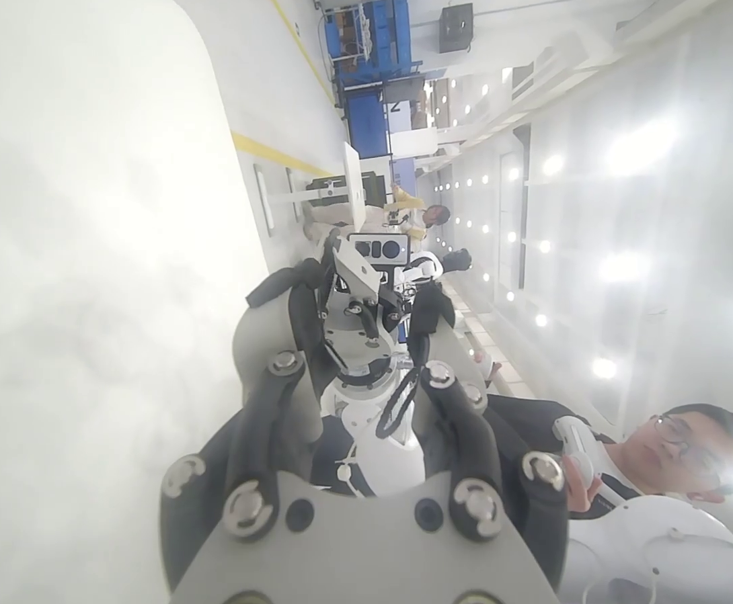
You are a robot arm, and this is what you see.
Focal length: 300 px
Input: Please report the distance between the lens and the table located at column 92, row 150. Answer in meters.
Output: The distance from the camera to the table located at column 92, row 150 is 0.26 m.
Input: Can you tell how far the surface at column 499, row 157 is from the camera in meters?
Output: The depth of the surface at column 499, row 157 is 6.06 m.
Input: How far into the scene is the surface at column 275, row 15, counting from the camera in meters?
Output: Measured from the camera, the surface at column 275, row 15 is 2.89 m away.
Input: Is it the case that the surface at column 655, row 342 is closer to the camera than the surface at column 255, row 134? (yes/no)
Output: No
Input: Can you tell if the surface at column 456, row 201 is more than 20 m away from the camera? (yes/no)
Output: No
Input: For this image, determine the depth of the surface at column 619, row 402. Answer in meters.
Output: The distance between the camera and the surface at column 619, row 402 comes out to 4.04 m.
Input: Can you measure the surface at column 655, row 342 to the table located at column 92, row 150 in meters?
Output: Measured point to point, the surface at column 655, row 342 and the table located at column 92, row 150 are 5.08 m apart.
Input: distance between the surface at column 456, row 201 and the surface at column 499, row 157 in meters?
Output: The estimated distance from the surface at column 499, row 157 to the surface at column 456, row 201 is 1.14 m.
